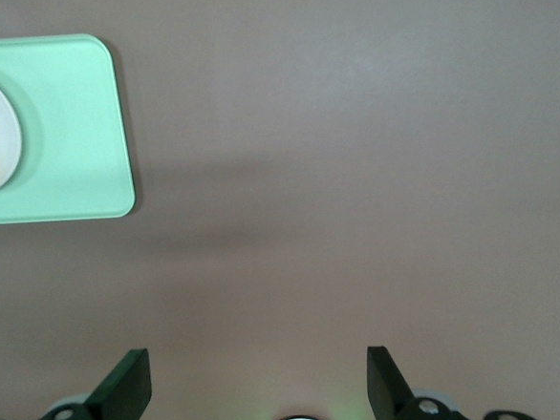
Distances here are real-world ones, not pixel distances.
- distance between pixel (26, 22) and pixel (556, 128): 78.2 cm
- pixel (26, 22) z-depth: 52.6 cm
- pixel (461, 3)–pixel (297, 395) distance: 68.6 cm
